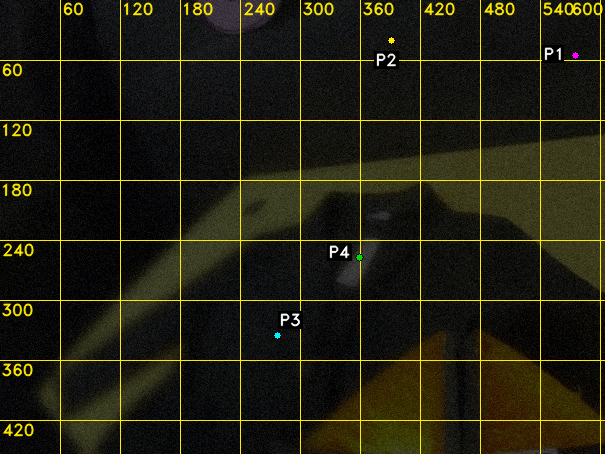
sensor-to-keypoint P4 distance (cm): 53.9
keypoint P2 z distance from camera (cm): 65.7
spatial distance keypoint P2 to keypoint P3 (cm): 55.7
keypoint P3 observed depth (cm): 47.3
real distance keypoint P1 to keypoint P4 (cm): 47.7
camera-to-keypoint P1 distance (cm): 50.3
